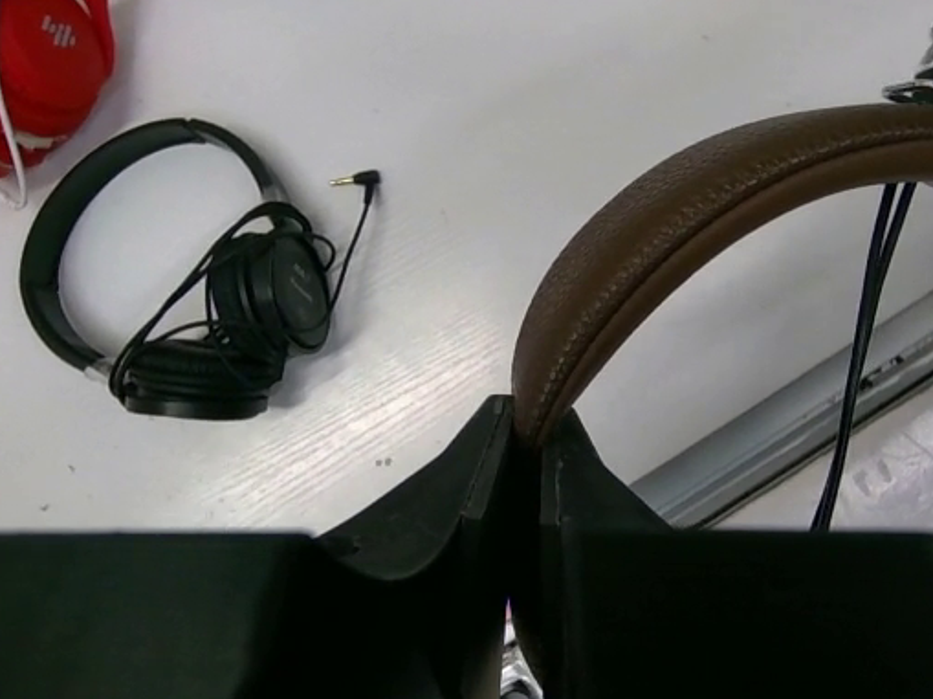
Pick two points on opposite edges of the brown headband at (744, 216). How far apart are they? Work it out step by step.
Physical span ≈ 8.1 cm
Endpoints: (514, 354), (929, 106)
Apparent span = √((929 - 514)² + (354 - 106)²) = 483 px
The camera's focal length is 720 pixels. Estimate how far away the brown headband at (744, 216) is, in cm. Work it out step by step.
Depth = focal length × physical span / apparent span = 720 × 8.1 / 483 = 12.1 cm
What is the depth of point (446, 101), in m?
0.415
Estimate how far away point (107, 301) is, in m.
0.401
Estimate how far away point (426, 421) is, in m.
0.403
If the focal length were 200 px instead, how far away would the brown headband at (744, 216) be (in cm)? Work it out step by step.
Depth = focal length × physical span / apparent span = 200 × 8.1 / 483 = 3.4 cm
